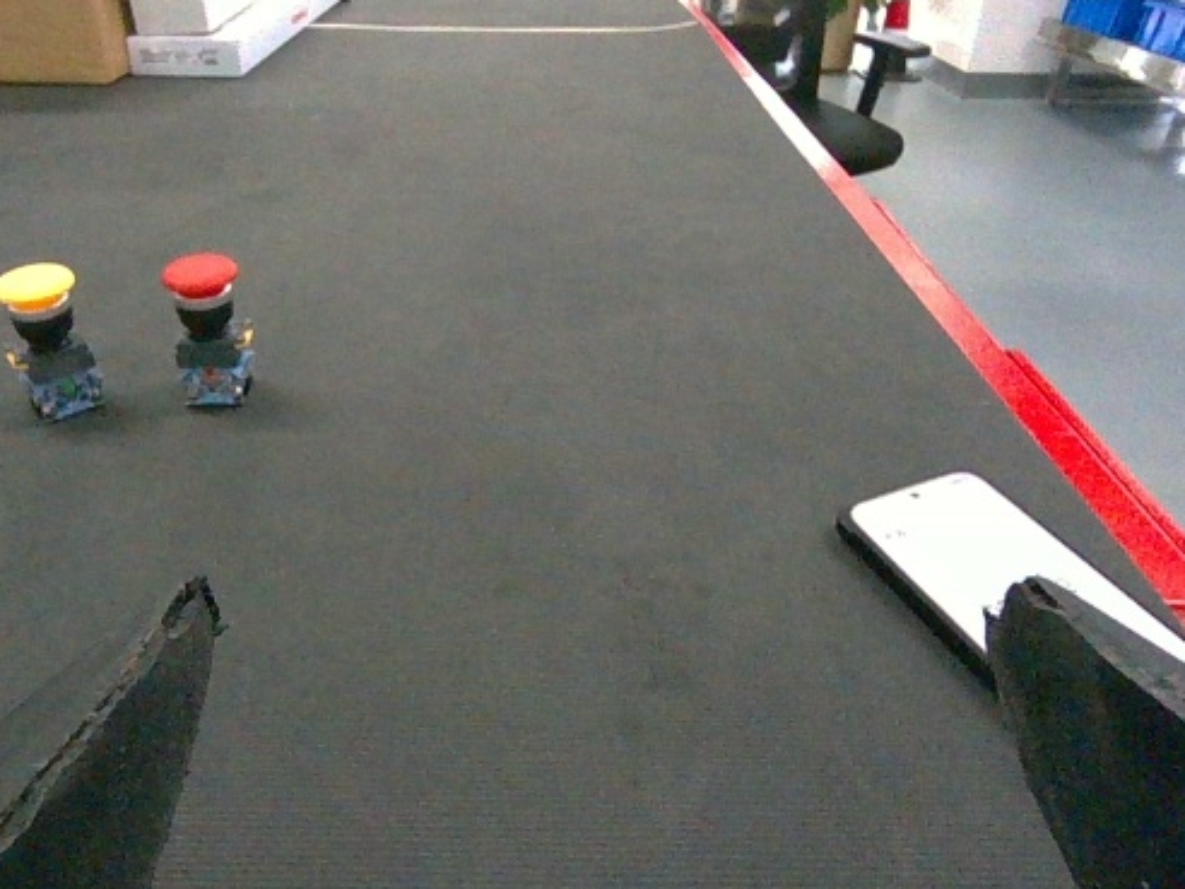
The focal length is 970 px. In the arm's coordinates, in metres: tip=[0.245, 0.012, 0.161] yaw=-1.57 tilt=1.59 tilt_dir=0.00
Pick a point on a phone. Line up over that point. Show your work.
Phone: pixel (950, 536)
Going straight down, the gripper lands: below the picture
Offset right in the picture: about 0.183 m
Offset up in the picture: about 0.269 m
Picture right, in the arm's axes = (cos(yaw), sin(yaw)) = (cos(-1.57), sin(-1.57)) = (0.001, -1.000)
Picture up, in the arm's axes = (-sin(yaw), cos(yaw)) = (1.000, 0.001)
Move = offset right * picture right + offset up * picture up = 0.183 * (0.001, -1.000) + 0.269 * (1.000, 0.001) = (0.269, -0.183) m
Goal = tip + move = (0.245, 0.012) + (0.269, -0.183) = (0.514, -0.171) m
Distance to move = sqrt(0.269^2 + (-0.183)^2) = 0.325 m
Lined up to begin with (within 0.02 m)? 0.325 >= 0.02, so no
